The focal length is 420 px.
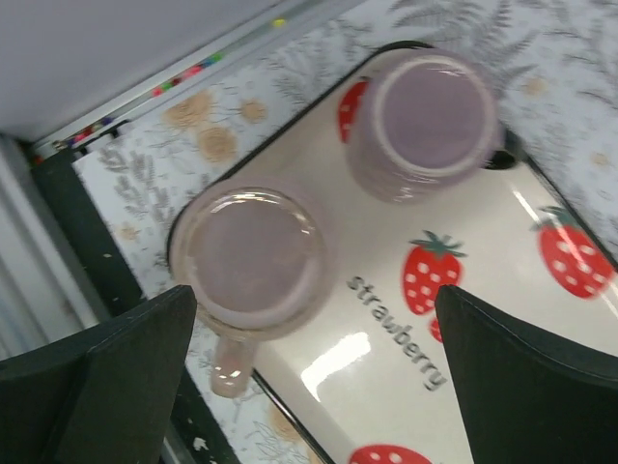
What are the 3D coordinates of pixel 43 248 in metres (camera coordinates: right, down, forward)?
(-0.207, 0.013, 0.330)

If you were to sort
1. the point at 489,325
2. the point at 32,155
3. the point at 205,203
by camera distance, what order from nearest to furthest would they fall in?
the point at 489,325, the point at 205,203, the point at 32,155

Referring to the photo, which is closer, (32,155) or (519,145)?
(519,145)

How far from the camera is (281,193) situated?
0.685ft

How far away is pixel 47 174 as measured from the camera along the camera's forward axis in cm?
34.6

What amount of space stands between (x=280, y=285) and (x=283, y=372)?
5.43 inches

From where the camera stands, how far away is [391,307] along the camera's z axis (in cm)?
31.9

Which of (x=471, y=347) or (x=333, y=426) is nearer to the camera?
(x=471, y=347)

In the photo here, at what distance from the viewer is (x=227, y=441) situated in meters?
0.324

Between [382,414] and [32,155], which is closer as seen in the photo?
[382,414]

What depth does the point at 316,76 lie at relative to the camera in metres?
0.327

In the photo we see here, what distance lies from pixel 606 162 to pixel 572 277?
0.317 feet

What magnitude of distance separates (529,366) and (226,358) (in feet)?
0.589

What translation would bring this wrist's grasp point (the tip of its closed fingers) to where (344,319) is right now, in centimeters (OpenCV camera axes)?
(2.4, 4.7, 17.0)

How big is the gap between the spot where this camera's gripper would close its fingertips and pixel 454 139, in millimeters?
138

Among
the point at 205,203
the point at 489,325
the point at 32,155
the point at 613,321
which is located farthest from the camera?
the point at 32,155

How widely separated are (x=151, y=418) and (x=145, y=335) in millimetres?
23

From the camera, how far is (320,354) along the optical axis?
0.319 meters

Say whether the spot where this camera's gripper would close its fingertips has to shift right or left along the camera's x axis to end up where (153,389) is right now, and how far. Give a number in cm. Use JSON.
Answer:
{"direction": "left", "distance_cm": 4.5}

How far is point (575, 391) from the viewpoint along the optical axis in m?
0.068

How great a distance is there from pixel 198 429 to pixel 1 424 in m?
0.298

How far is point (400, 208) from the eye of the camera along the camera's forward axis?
0.320 m

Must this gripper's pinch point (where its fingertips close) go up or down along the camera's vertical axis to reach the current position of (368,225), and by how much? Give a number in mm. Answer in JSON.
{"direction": "up", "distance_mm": 25}

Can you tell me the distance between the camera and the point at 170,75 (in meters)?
0.362

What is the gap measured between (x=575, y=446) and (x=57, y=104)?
15.74 inches

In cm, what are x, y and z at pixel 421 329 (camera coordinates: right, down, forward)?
(8.7, 7.5, 31.8)

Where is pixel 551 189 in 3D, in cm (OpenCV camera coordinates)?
(18.7, -3.2, 31.1)
